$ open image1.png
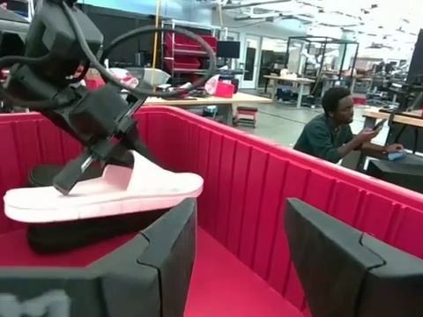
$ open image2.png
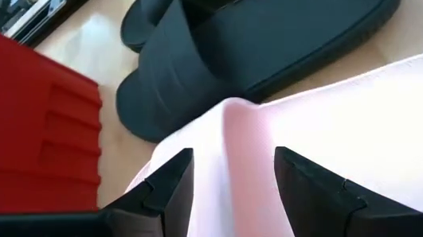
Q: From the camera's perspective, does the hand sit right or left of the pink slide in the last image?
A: left
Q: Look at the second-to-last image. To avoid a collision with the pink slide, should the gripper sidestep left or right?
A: right
